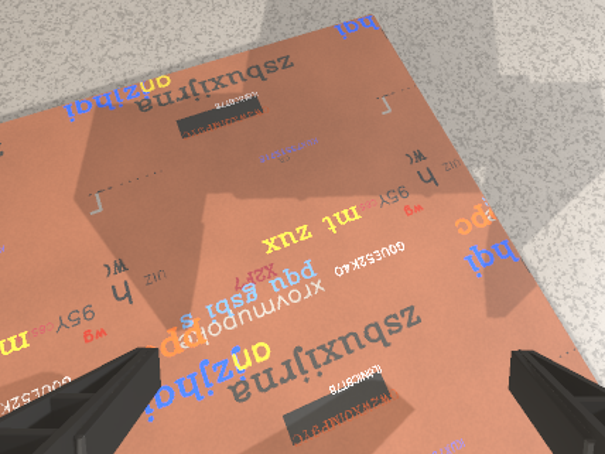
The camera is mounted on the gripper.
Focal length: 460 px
What's the z-distance of the book at <257, 309> from the camera (metres)? Just the number.
Answer: 0.129
I need to know: is pixel <185, 282> over 0.06 m from the camera?
Answer: Yes.
What's the depth to pixel <359, 272> (metres)? Just the number.
Answer: 0.132
Work out how far pixel <33, 217> is from the camera's viewpoint. Give it in metres. Just the number.
Answer: 0.141
If I'm looking through this camera, how far away is pixel <231, 197> (metres)? Just the number.
Answer: 0.142
what depth is pixel <16, 268> at
Give it in metres. Just the number.
Answer: 0.135
Which lies at a shorter distance from the camera: pixel <484, 62> or pixel <241, 299>?
Answer: pixel <241, 299>
